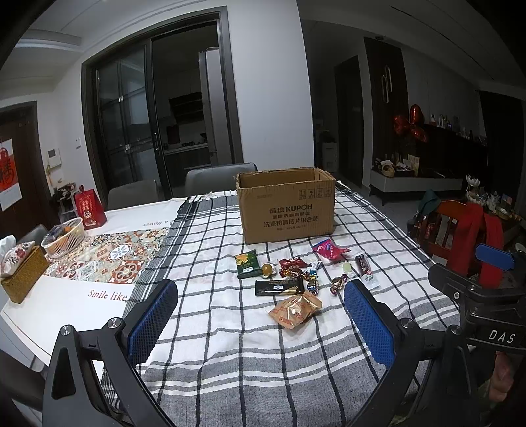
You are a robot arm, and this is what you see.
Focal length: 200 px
Can the hand, opened 30 centimeters, get around the cardboard box seen at column 289, row 203? Answer yes or no.
=> Yes.
The gold packet seen at column 293, row 310 from the cardboard box seen at column 289, row 203, distance? Round it.
=> 25 centimeters.
The cardboard box seen at column 289, row 203 or the gold packet: which one is farther away from the camera?
=> The cardboard box.
